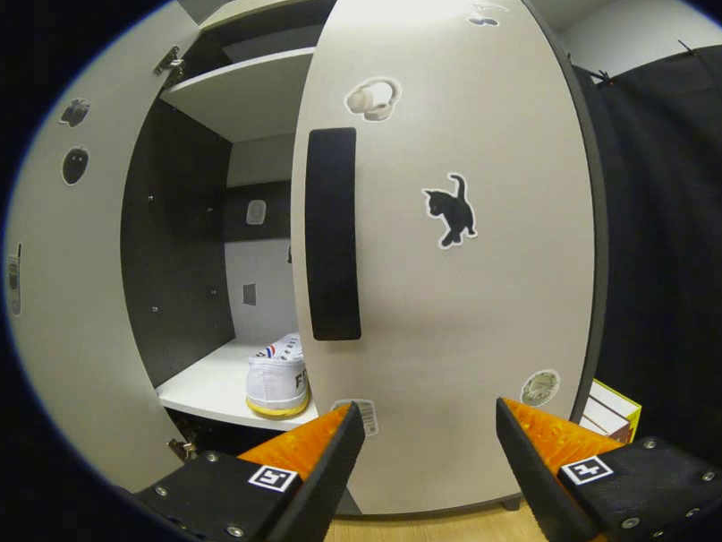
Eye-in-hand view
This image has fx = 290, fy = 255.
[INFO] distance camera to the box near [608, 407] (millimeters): 227
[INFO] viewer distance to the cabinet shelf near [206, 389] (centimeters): 31.2
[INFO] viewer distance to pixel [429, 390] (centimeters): 20.1
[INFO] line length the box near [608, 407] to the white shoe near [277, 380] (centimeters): 40.8
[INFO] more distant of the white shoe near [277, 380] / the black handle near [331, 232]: white shoe
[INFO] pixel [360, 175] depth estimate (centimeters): 18.5
